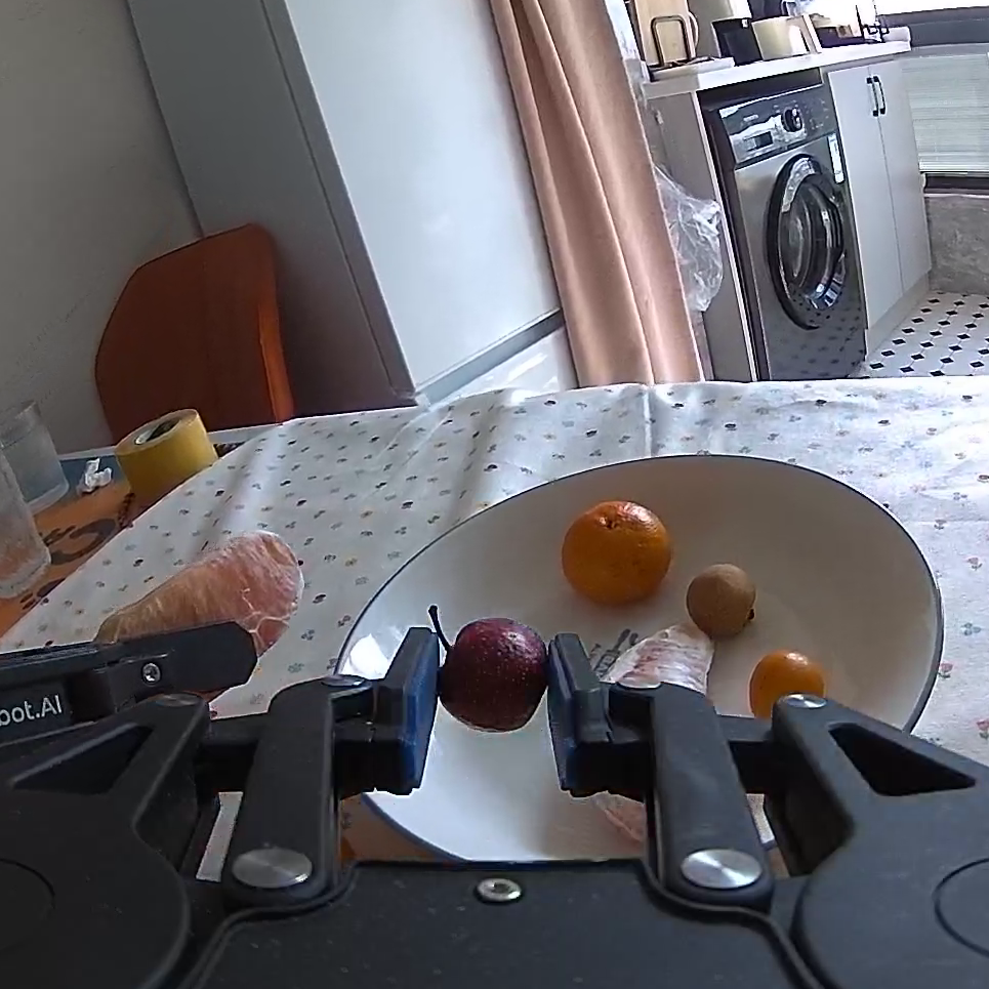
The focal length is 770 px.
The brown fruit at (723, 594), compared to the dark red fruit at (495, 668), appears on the right side in the image.
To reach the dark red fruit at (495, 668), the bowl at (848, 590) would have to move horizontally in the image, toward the left.
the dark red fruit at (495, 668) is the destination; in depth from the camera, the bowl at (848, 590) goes closer
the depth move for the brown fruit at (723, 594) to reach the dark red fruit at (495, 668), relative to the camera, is closer
